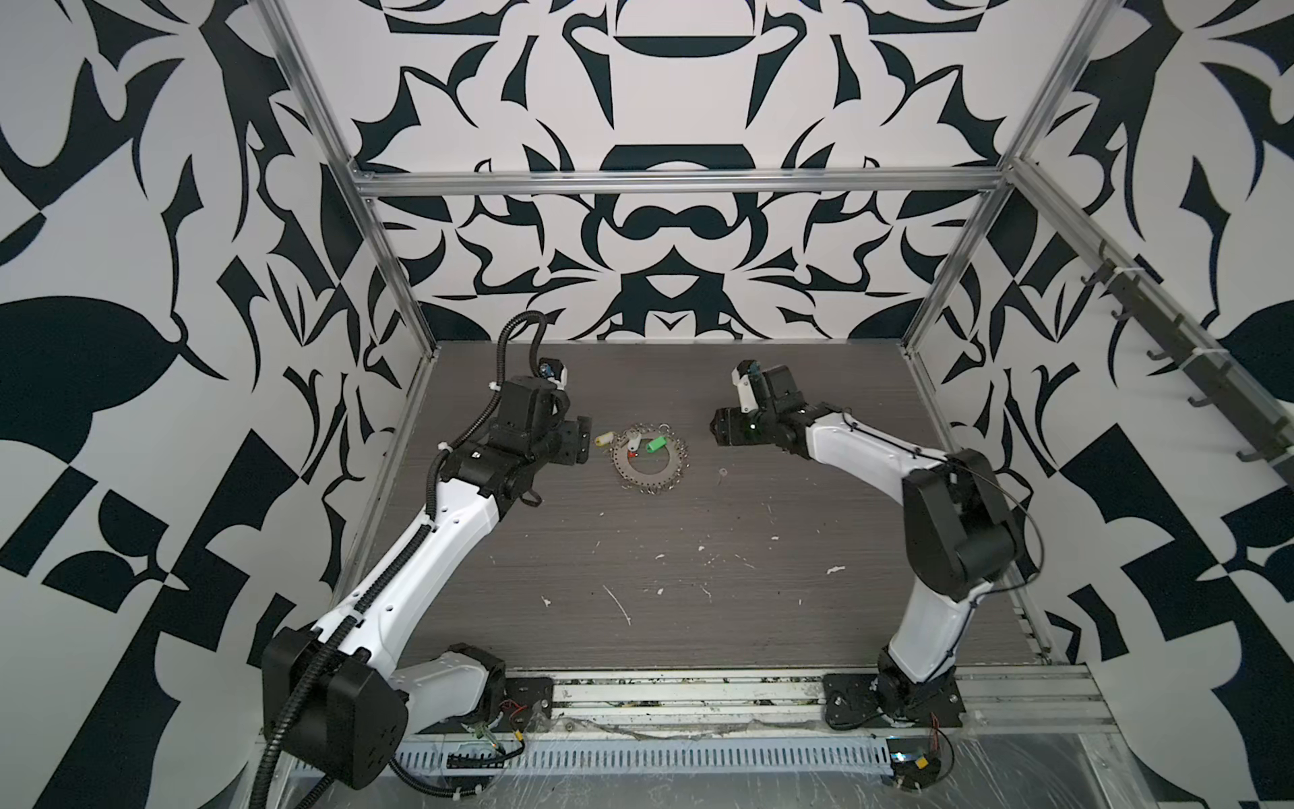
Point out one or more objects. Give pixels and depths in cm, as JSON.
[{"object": "small green circuit board", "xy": [914, 760], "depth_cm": 71.9}]
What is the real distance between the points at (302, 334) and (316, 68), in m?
0.423
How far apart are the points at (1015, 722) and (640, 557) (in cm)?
60.0
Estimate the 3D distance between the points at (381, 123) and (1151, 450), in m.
1.279
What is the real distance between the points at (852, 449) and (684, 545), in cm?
40.8
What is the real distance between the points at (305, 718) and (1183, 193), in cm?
110.5
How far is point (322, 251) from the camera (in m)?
0.883
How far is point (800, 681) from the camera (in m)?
0.786
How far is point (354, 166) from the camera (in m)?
0.921
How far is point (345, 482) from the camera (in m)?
0.951
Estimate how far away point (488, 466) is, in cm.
54.6
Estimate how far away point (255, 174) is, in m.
0.729
